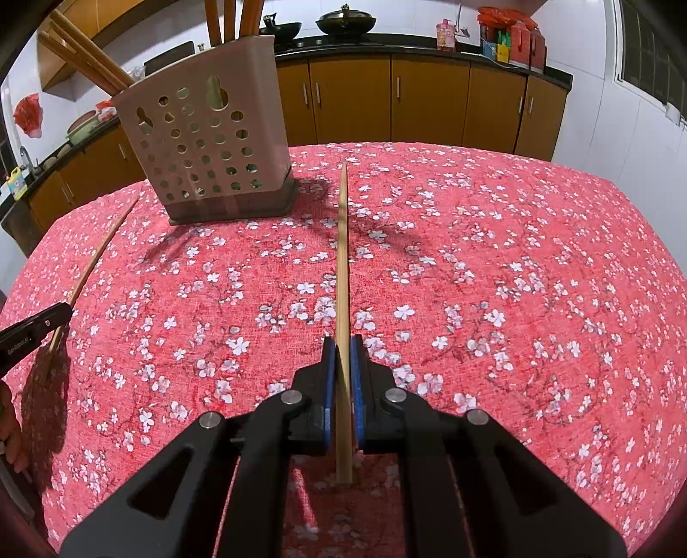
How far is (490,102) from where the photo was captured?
101.2 centimetres

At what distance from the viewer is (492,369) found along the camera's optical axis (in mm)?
114

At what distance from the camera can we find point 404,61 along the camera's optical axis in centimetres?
89.4

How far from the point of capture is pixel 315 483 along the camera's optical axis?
0.087m

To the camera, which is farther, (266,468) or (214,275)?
(214,275)

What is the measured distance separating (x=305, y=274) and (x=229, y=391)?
0.083m

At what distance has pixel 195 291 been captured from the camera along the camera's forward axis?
0.523 ft

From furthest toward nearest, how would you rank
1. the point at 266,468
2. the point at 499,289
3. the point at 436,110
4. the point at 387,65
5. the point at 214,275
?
the point at 436,110
the point at 387,65
the point at 214,275
the point at 499,289
the point at 266,468

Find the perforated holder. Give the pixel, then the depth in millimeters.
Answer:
[206,142], 154 millimeters

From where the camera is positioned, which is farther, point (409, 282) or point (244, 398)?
point (409, 282)

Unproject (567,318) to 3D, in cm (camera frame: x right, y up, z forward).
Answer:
(14.7, -2.6, 12.6)

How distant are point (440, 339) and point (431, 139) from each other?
1397 mm

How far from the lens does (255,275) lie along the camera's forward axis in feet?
0.544

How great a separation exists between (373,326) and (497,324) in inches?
2.84

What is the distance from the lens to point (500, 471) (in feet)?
0.140

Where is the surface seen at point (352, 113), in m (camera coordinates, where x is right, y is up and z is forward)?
(0.044, 0.800, 1.101)

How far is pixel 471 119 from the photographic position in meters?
1.105

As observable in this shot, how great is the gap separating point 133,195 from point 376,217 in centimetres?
34.5
